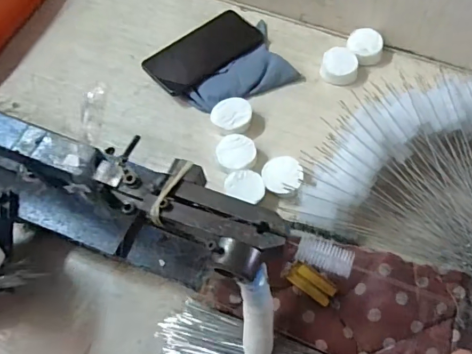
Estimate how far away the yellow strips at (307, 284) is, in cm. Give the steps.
Edges: (290, 266), (333, 296)
Real size ≈ 5.1 cm
Size in the image = √((333 − 290)² + (296 − 266)²) = 52 px
Focal length ≈ 430 px
Distance = focal length × real size ÷ size in the image = 430 × 5.1 ÷ 52 = 42.2 cm
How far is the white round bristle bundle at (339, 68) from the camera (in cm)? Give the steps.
Edges: (339, 46), (339, 86)
Real size ≈ 5.4 cm
Size in the image = 86 − 46 = 40 px
Distance = focal length × real size ÷ size in the image = 430 × 5.4 ÷ 40 = 58.0 cm
